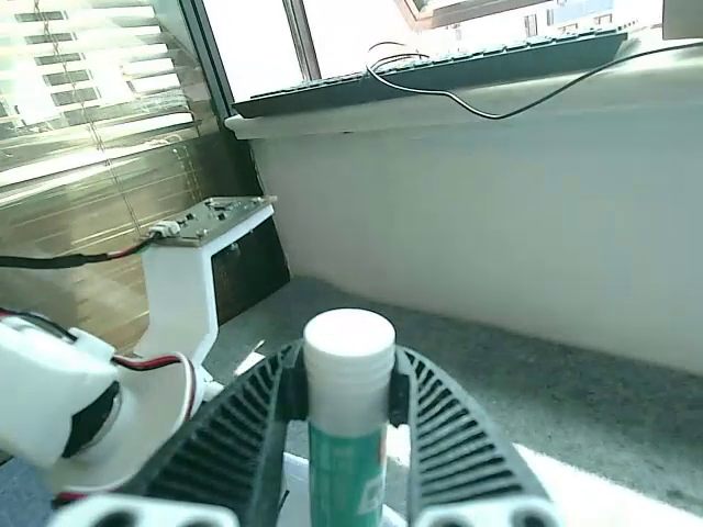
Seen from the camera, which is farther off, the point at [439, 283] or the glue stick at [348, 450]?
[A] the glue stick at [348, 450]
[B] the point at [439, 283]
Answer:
[B] the point at [439, 283]
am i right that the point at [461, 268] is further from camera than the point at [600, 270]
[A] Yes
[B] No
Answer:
[A] Yes
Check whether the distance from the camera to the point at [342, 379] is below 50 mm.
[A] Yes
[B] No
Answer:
[B] No
